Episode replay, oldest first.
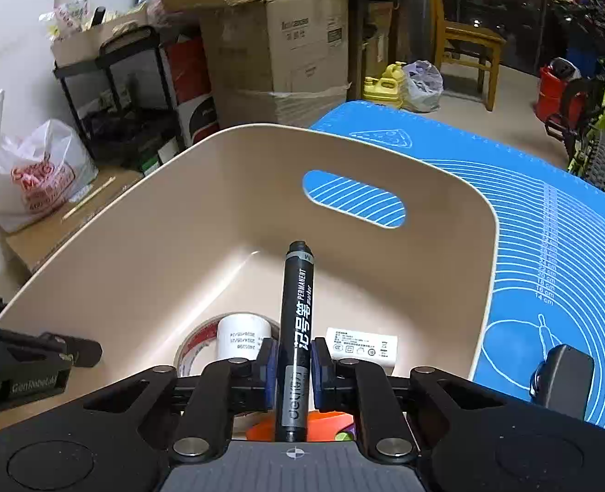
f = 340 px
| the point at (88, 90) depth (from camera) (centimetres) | 90 |
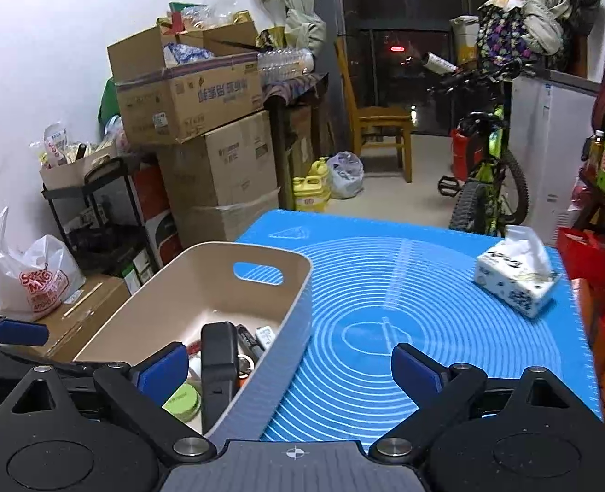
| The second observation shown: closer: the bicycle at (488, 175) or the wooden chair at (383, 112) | bicycle |
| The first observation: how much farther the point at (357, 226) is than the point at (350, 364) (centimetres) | 16 |
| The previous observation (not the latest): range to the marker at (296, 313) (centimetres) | 13 |
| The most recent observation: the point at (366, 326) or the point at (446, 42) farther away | point at (446, 42) |
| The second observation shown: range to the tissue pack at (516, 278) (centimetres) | 46 |
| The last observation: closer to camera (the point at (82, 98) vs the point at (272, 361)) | point at (272, 361) |
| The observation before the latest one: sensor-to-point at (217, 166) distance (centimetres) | 25 |
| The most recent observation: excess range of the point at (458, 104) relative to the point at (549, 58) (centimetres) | 141 |
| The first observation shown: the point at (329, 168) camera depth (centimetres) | 24 |
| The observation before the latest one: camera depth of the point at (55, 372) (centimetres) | 13 |
